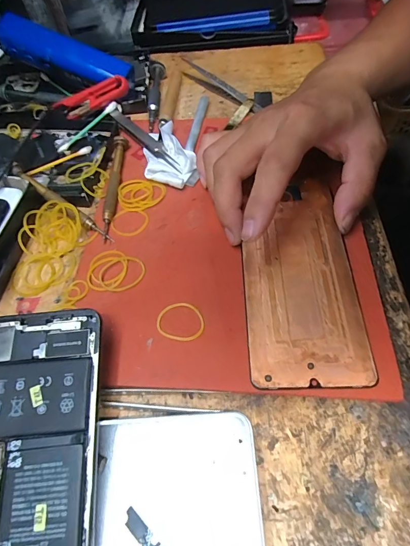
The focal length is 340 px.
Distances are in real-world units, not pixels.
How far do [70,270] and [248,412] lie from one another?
15.8cm

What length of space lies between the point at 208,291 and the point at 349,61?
20.8cm

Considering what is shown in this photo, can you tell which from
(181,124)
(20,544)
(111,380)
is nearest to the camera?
(20,544)

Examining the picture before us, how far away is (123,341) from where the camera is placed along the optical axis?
0.22 meters

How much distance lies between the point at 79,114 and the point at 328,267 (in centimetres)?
27.1

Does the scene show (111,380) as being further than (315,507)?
Yes

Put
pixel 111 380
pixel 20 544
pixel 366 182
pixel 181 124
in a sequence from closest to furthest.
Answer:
pixel 20 544 < pixel 111 380 < pixel 366 182 < pixel 181 124

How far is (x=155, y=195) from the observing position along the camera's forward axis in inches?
10.93

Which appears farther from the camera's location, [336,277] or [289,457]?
[336,277]

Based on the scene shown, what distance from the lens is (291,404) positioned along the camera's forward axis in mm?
195

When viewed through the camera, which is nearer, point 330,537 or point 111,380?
point 330,537

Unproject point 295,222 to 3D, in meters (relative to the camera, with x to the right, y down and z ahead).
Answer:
(0.065, -0.037, 0.245)

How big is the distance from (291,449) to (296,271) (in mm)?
103

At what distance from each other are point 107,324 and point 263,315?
9.9 centimetres

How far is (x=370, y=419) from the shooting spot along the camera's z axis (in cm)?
18.7

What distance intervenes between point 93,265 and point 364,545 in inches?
8.52

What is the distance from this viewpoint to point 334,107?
0.730 ft

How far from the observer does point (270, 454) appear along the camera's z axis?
0.18 meters

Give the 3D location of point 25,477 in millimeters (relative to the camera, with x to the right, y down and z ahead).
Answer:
(-86, 98, 171)

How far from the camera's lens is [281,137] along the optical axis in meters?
0.21

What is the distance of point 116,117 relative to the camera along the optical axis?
0.32 meters

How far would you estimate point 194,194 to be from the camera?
27.8 cm

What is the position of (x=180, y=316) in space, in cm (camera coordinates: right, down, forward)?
(-1.6, 2.8, 22.3)
